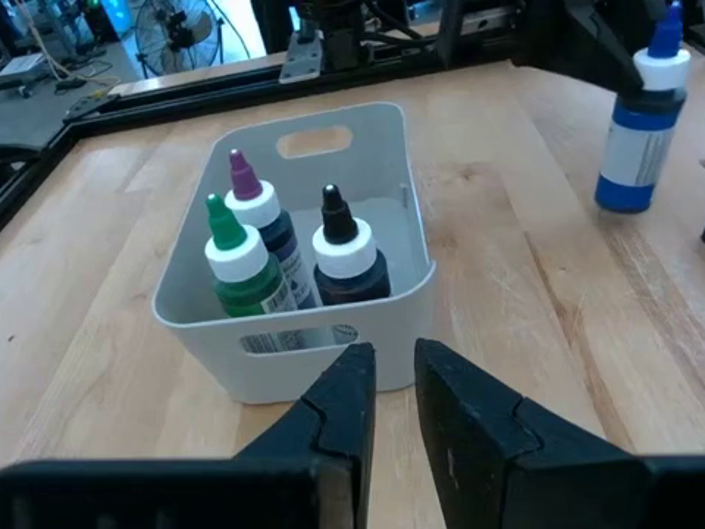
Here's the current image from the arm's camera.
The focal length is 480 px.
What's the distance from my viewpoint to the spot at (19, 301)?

About 380 mm.

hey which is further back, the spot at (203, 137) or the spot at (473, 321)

The spot at (203, 137).

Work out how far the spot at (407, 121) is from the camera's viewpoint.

About 482 mm.

